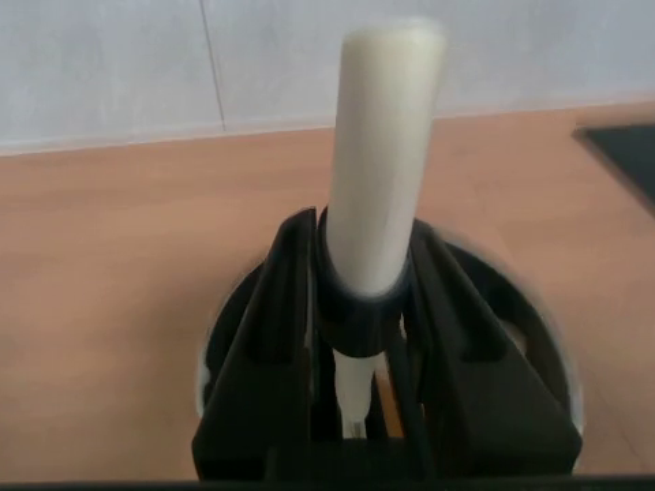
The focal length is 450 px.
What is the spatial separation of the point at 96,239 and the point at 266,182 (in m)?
0.20

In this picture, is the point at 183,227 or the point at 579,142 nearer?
the point at 183,227

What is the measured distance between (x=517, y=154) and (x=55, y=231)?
0.57 metres

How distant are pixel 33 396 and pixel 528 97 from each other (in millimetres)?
739

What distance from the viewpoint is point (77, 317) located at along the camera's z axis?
1.289 ft

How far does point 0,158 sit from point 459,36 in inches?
24.36

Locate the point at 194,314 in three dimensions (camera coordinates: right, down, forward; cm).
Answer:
(-12.0, 6.3, 39.9)

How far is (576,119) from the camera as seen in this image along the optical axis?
0.66 m

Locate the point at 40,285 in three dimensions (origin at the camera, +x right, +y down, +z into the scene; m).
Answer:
(-0.274, 0.039, 0.415)

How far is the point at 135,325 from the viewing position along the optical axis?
1.273 ft

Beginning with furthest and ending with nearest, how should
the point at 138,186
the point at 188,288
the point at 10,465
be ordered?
1. the point at 138,186
2. the point at 188,288
3. the point at 10,465

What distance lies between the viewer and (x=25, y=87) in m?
0.56

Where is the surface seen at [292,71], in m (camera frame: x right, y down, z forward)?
(-0.047, -0.236, 0.603)

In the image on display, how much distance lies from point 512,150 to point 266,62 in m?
0.35

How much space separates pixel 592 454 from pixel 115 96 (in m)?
0.66

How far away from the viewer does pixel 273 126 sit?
0.61m

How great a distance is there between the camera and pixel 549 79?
67.7 cm

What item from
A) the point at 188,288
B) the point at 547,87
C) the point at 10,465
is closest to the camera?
the point at 10,465

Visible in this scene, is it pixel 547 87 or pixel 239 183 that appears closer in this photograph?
pixel 239 183

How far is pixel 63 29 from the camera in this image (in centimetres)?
51.9

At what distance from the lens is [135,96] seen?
1.949 feet

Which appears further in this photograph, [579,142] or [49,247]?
[579,142]

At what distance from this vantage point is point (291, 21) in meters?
0.55
